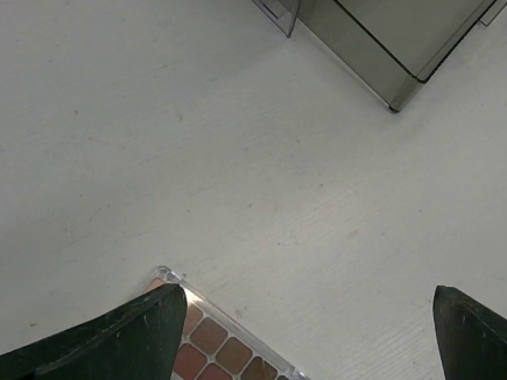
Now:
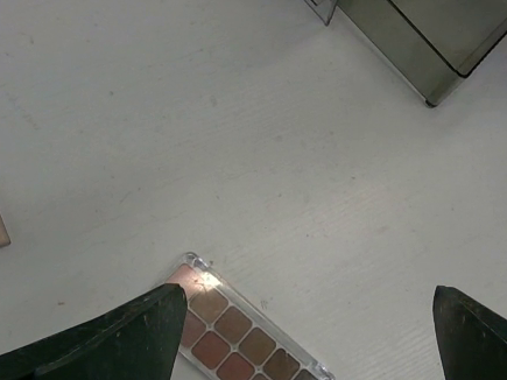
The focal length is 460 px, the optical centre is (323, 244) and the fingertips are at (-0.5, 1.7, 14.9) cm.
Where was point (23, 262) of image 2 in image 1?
out of view
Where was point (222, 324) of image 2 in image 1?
[197, 335]
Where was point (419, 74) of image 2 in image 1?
[380, 81]
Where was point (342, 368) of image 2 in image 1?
[319, 373]
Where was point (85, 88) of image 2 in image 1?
[49, 108]
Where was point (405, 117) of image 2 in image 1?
[369, 123]
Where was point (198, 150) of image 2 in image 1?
[166, 165]
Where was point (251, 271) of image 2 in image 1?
[224, 281]
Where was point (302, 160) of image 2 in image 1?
[270, 170]
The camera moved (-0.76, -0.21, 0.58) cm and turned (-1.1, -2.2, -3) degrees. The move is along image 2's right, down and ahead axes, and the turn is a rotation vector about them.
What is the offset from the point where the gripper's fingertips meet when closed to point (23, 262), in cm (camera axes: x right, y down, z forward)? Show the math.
In image 1: out of view, so can't triangulate
Depth ≈ 28.3 cm
Right of the camera ≈ -18.7 cm
Down from the camera ≈ 1.1 cm
From the fingertips = (right, down, depth) − fingertips = (-18.7, 1.1, 28.3) − (-0.5, 1.7, 14.9) = (-18.2, -0.6, 13.4) cm
Between the fingers? no
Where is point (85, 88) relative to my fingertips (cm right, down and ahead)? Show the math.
In image 1: (49, 108)
Lens distortion: small
With the camera's turn undone = (49, 108) rotated by (1.1, 2.2, 3) degrees = (78, 88)
Shift in x = 78 − 85 = -7 px, too small to triangulate
Depth ≈ 31.2 cm
Right of the camera ≈ -16.3 cm
Down from the camera ≈ -10.8 cm
From the fingertips = (right, down, depth) − fingertips = (-16.3, -10.8, 31.2) − (-0.5, 1.7, 14.9) = (-15.8, -12.5, 16.3) cm
Between the fingers? no
